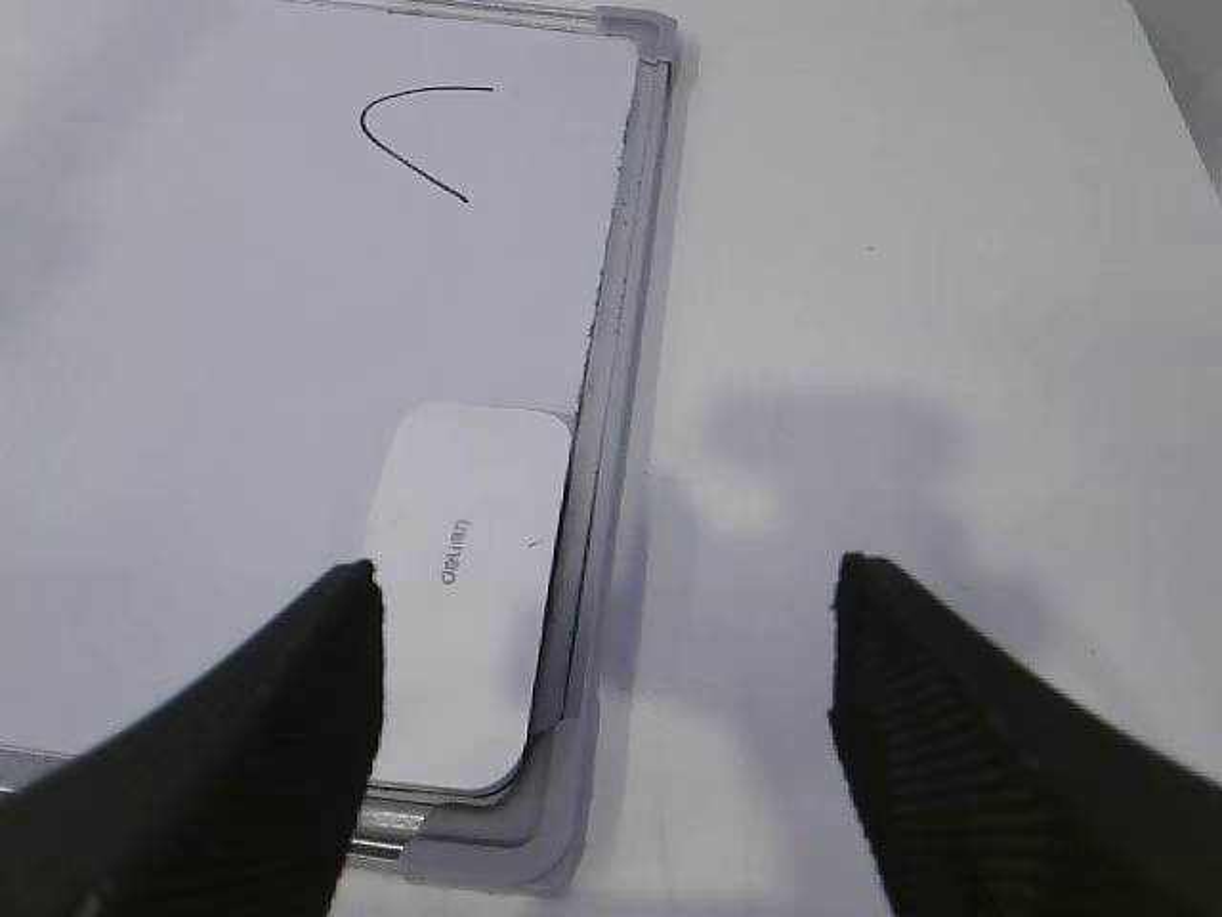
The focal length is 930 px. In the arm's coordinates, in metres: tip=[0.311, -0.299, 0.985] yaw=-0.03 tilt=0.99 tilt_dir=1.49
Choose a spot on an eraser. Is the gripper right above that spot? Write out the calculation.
Eraser: at (464, 593)
Spot straight below the gripper: (550, 840)
Offset right in the image ≈ -0.028 m
Offset up in the image ≈ 0.067 m
Image right, in the arm's axes = (cos(yaw), sin(yaw)) = (cos(-0.03), sin(-0.03)) = (1.000, -0.030)
Image up, in the arm's axes = (-sin(yaw), cos(yaw)) = (0.030, 1.000)
Move = offset right · image right + offset up · image up = -0.028 · (1.000, -0.030) + 0.067 · (0.030, 1.000) = (-0.026, 0.068) m
New position = tip + move = (0.311, -0.299) + (-0.026, 0.068) = (0.285, -0.231) m
Distance to move = √((-0.026)² + 0.068²) = 0.073 m
Lined up (within 0.02 m)? 0.073 ≥ 0.02, so no
